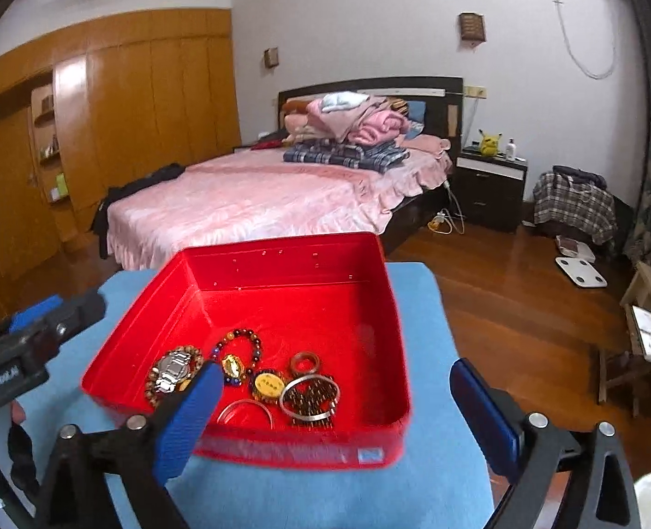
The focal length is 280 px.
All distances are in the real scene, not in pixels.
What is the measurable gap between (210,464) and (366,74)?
8.669 feet

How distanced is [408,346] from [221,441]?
0.603 feet

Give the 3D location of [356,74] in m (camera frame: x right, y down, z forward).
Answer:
(0.254, -1.686, 2.096)

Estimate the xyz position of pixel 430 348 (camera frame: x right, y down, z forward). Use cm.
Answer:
(9.8, 7.8, 24.5)

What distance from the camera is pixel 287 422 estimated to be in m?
0.188

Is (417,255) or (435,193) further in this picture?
(435,193)

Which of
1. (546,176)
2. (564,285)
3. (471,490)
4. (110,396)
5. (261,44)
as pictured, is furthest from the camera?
(261,44)

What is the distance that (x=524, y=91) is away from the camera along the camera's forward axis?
4.395 feet

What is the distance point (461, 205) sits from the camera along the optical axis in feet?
5.558

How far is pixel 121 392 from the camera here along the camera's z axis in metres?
0.187

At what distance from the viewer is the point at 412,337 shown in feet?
0.854

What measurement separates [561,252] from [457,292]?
902 millimetres

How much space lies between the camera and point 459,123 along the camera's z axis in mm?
1734

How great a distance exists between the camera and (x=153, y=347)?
24.9 cm

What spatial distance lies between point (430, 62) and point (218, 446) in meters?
2.431

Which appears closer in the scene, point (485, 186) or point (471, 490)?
point (471, 490)

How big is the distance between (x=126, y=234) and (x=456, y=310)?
140.4 cm

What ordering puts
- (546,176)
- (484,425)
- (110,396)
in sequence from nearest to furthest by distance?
(484,425) < (110,396) < (546,176)

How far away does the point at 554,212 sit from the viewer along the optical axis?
136.3cm

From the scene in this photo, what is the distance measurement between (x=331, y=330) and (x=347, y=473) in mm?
147

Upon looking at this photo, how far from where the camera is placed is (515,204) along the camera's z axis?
4.776 ft

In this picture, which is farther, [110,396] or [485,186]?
[485,186]

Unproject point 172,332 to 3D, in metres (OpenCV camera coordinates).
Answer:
(-0.176, 0.075, 0.283)
